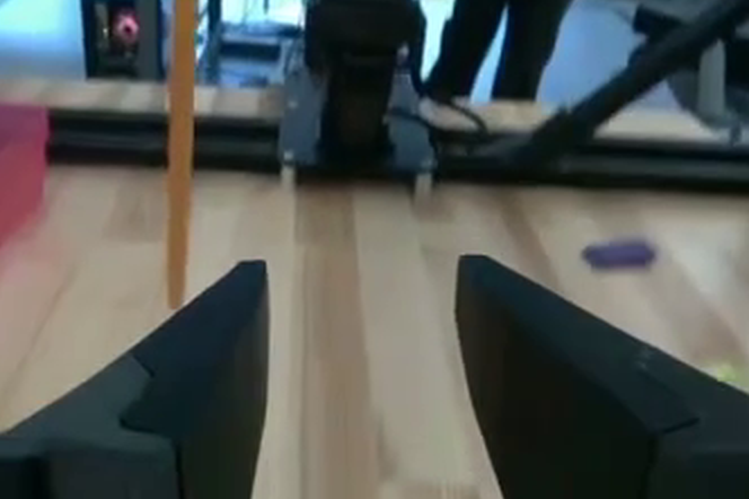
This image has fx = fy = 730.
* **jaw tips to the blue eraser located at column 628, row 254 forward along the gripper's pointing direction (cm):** 35.2
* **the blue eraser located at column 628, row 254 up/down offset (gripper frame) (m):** down: 0.174
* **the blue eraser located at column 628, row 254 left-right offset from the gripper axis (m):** right: 0.219
